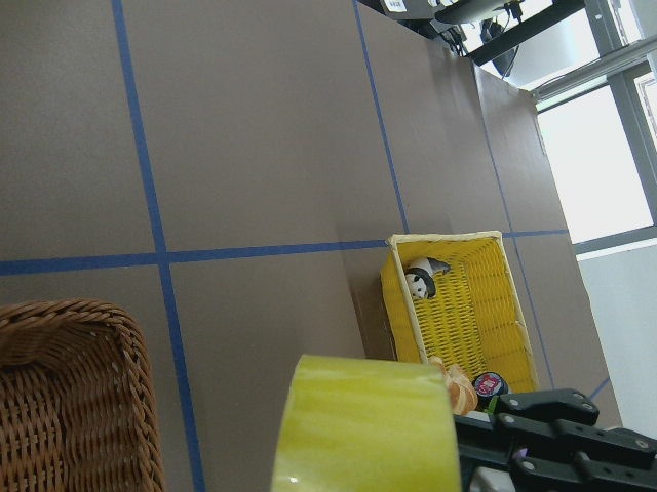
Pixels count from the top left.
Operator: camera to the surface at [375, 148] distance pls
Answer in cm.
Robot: 70.3 centimetres
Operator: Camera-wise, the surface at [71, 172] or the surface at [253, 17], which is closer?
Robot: the surface at [71, 172]
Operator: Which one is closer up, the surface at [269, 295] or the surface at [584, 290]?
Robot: the surface at [269, 295]
